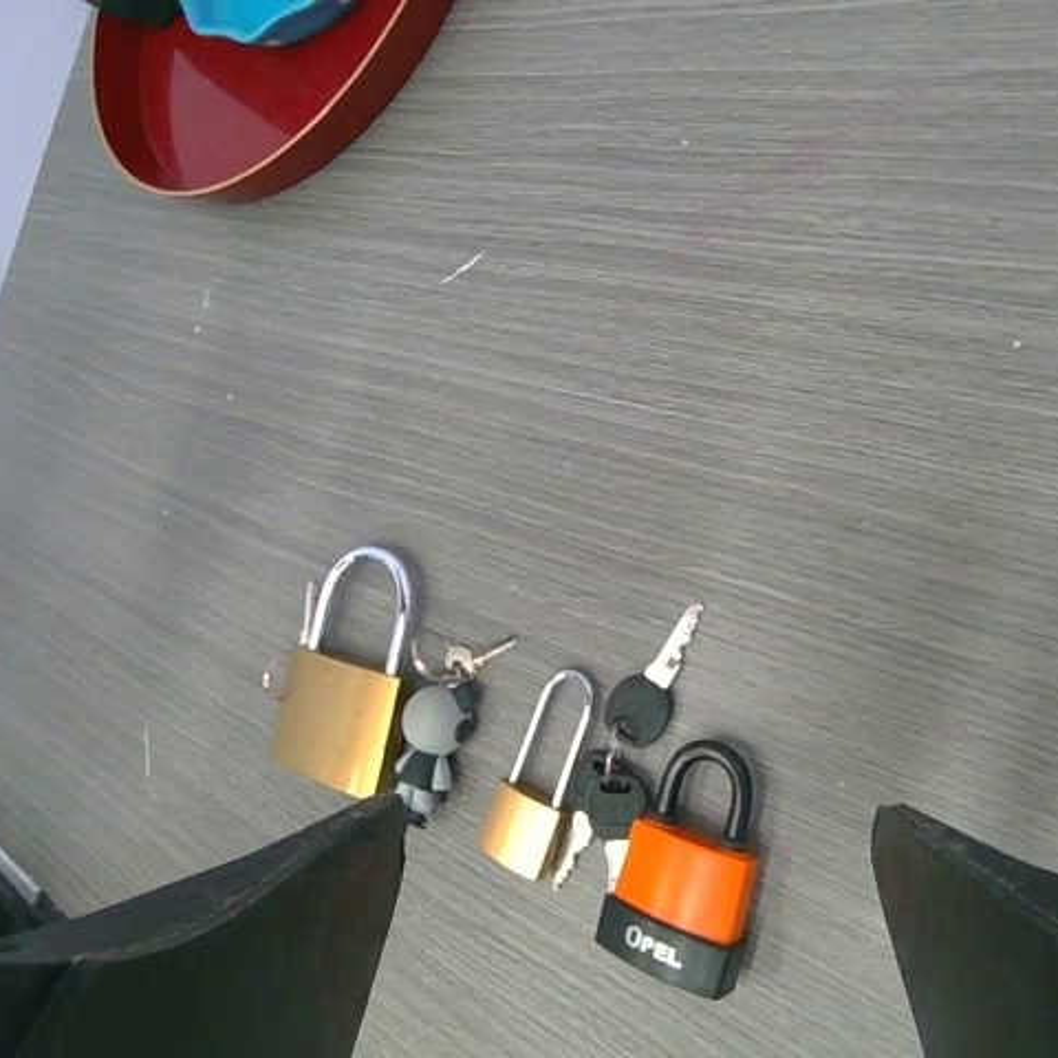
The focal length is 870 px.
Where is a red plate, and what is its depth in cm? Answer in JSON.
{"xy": [201, 115], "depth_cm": 41.5}
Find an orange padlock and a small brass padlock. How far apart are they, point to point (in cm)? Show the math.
Orange padlock: at (677, 909), depth ≈ 26.8 cm
Small brass padlock: at (525, 825), depth ≈ 30.9 cm
Gap in the image plane ≈ 5.5 cm
Depth gap = 30.9 - 26.8 = 4.1 cm
Distance = √(gap in the image plane² + depth gap²) = √(5.5² + 4.1²) = 6.9 cm
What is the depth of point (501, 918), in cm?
34.4
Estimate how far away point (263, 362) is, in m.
0.40
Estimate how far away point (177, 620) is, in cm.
43.7
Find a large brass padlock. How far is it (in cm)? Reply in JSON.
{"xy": [338, 706], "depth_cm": 35.2}
